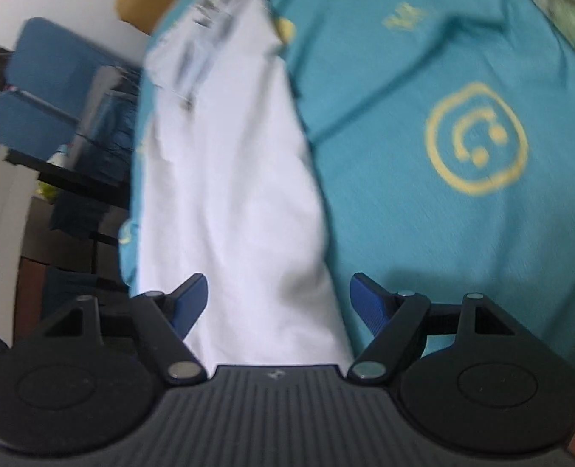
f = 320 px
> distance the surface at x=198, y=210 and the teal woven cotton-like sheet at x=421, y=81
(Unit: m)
I get 0.235 meters.
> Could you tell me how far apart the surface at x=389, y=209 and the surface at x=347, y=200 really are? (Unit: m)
approx 0.034 meters
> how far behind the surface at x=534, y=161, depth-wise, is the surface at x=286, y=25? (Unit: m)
0.176 meters behind.
